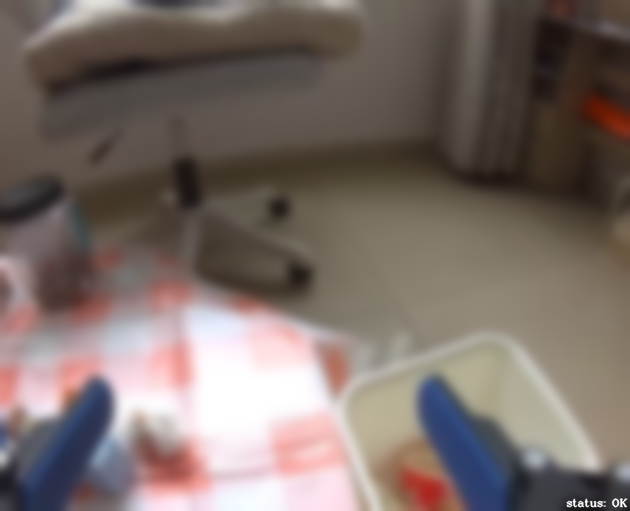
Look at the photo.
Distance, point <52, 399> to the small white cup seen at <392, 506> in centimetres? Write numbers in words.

forty-three centimetres

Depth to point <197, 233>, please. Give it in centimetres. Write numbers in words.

eighty-two centimetres

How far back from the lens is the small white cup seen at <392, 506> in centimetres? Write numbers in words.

thirty-nine centimetres

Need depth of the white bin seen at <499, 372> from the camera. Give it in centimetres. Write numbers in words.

thirty-eight centimetres

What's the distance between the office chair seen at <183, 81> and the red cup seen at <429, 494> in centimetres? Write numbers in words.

sixty-five centimetres

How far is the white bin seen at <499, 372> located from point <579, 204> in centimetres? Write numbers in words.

one hundred thirty-one centimetres

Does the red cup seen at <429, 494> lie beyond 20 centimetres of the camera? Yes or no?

yes

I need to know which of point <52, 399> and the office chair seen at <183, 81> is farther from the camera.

the office chair seen at <183, 81>

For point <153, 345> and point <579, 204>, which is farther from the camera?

point <579, 204>

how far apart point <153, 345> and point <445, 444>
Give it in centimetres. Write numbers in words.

thirty-six centimetres

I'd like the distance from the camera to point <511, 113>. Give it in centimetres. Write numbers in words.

one hundred nineteen centimetres

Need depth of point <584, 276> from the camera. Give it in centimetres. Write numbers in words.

ninety centimetres

